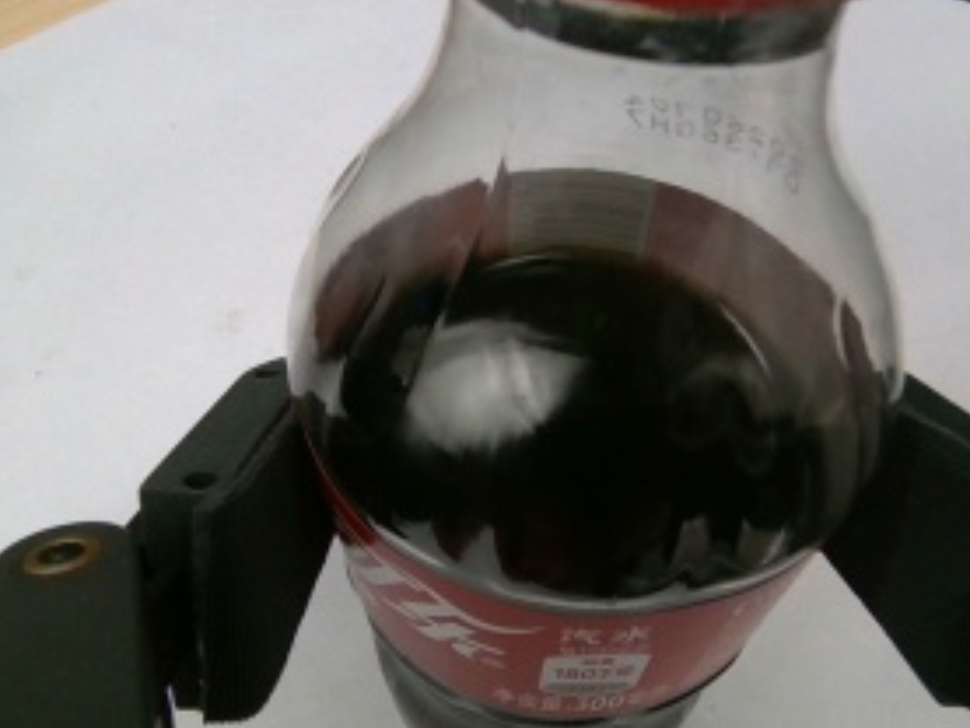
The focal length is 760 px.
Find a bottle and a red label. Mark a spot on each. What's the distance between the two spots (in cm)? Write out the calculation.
Bottle: at (593, 369), depth ~ 6.5 cm
Red label: at (544, 663), depth ~ 7.9 cm
Difference in the image plane ~ 3.0 cm
Depth difference = 7.9 - 6.5 = 1.4 cm
Straight-line distance = sqrt(difference in the image plane**2 + depth difference**2) = sqrt(3.0**2 + 1.4**2) = 3.3 cm
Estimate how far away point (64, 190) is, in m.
0.291
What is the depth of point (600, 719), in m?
0.093
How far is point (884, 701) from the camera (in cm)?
18.7
